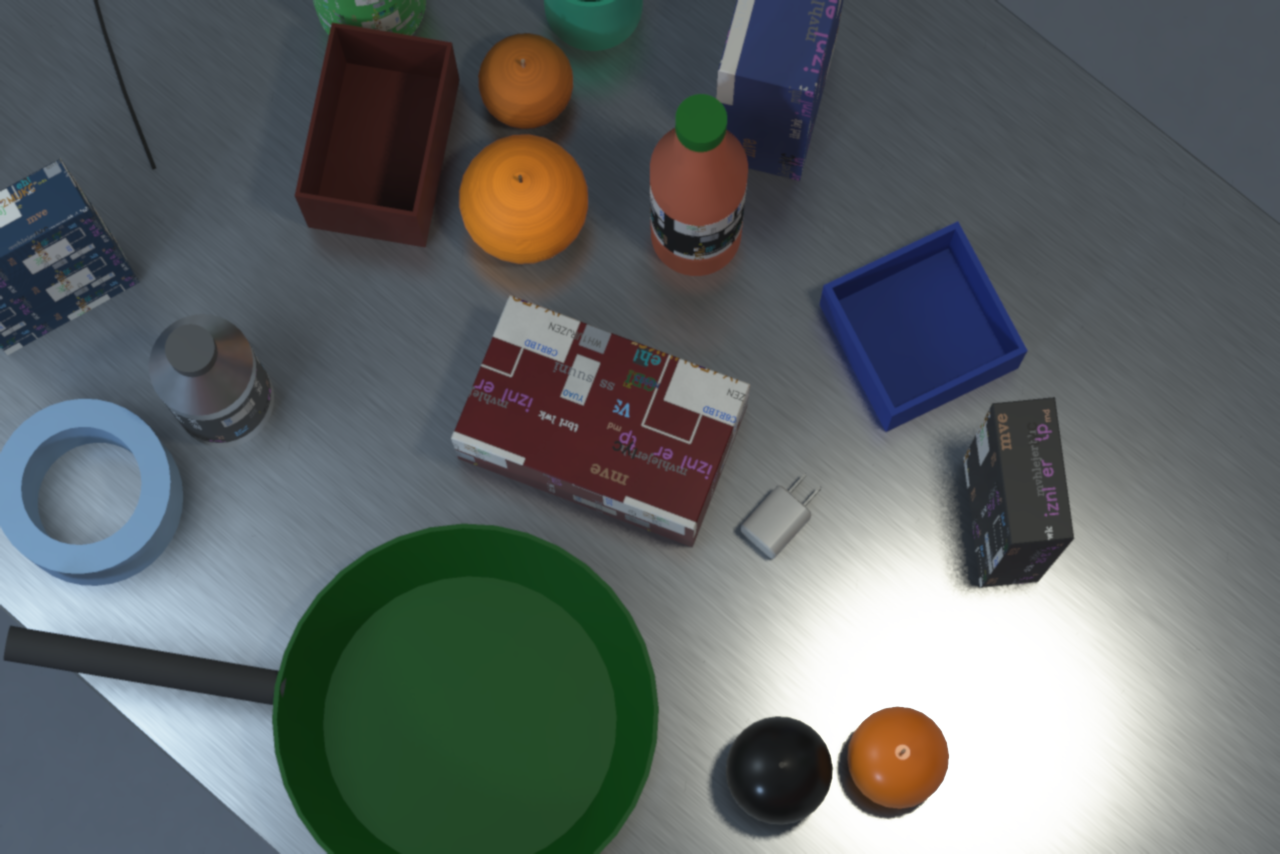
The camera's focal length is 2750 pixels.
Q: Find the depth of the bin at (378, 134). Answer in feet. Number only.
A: 6.0
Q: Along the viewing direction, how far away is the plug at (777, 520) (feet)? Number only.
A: 5.7
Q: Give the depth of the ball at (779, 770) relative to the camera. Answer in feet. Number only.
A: 5.5
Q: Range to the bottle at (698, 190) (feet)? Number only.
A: 5.4
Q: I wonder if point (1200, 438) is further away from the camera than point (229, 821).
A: No.
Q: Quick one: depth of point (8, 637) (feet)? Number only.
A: 5.5
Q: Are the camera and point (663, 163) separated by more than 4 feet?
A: Yes.
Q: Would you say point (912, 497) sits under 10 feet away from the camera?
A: Yes.
